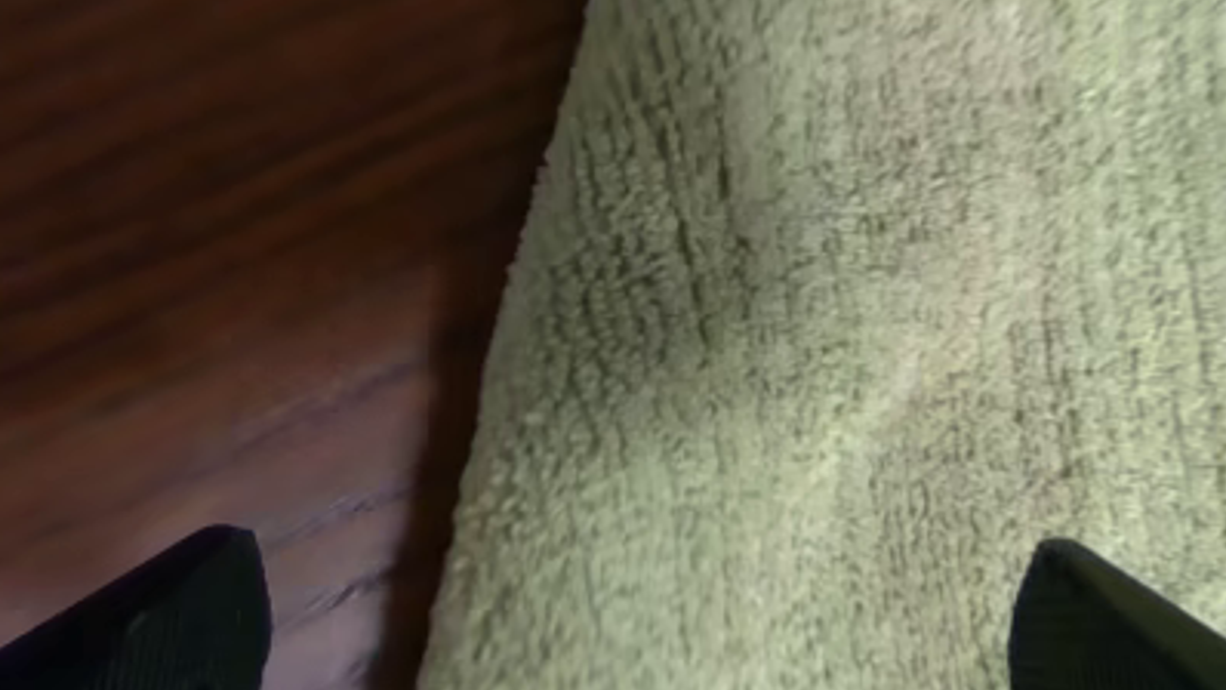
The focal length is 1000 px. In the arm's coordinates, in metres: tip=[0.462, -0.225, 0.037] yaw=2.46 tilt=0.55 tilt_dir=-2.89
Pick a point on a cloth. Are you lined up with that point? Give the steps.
Cloth: at (1073, 211)
Spot straight below the gripper: (544, 502)
Gap right in the picture ≈ 0.084 m
Gap up in the picture ≈ 0.036 m
Picture right, in the arm's axes = (cos(yaw), sin(yaw)) = (cos(2.46), sin(2.46)) = (-0.777, 0.630)
Picture up, in the arm's axes = (-sin(yaw), cos(yaw)) = (-0.630, -0.777)
Move = gap right · picture right + gap up · picture up = 0.084 · (-0.777, 0.630) + 0.036 · (-0.630, -0.777) = (-0.088, 0.025) m
New position = tip + move = (0.462, -0.225) + (-0.088, 0.025) = (0.374, -0.200) m
Length of the move = √((-0.088)² + 0.025²) = 0.091 m
Lined up (within 0.02 m)? 0.091 ≥ 0.02, so no
